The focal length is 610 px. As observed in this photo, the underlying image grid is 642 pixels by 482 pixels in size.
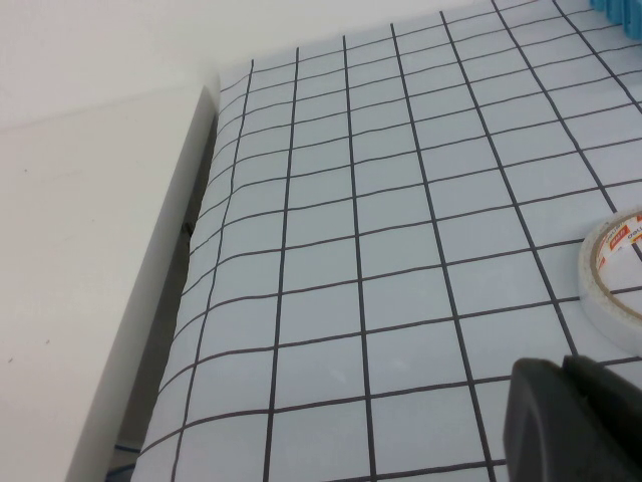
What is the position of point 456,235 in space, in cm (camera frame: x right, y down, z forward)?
(7.6, -0.6, 35.0)

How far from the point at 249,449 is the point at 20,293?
0.763ft

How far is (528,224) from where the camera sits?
0.343m

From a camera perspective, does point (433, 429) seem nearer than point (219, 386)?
Yes

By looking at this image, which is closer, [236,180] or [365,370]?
[365,370]

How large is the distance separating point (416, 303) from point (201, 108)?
1.199 ft

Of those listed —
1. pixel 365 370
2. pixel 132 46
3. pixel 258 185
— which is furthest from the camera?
pixel 132 46

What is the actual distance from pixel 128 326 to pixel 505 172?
0.254m

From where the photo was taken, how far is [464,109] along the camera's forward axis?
0.450 m

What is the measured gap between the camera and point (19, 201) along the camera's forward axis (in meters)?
0.524

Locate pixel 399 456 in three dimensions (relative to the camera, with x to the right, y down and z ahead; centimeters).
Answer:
(3.2, 8.8, 25.6)

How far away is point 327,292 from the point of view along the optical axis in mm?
340

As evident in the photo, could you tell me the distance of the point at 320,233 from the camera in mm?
382

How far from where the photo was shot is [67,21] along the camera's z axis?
586 millimetres

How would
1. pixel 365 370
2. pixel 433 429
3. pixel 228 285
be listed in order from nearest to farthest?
pixel 433 429 < pixel 365 370 < pixel 228 285

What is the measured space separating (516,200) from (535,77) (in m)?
0.148

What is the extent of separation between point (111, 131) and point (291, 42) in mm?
195

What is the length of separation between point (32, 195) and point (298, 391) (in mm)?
351

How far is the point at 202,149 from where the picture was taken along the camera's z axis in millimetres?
569

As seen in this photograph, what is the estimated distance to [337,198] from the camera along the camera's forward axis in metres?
0.406

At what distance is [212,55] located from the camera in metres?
0.616

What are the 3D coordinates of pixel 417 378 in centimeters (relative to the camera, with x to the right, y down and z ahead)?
(4.4, 6.1, 28.2)
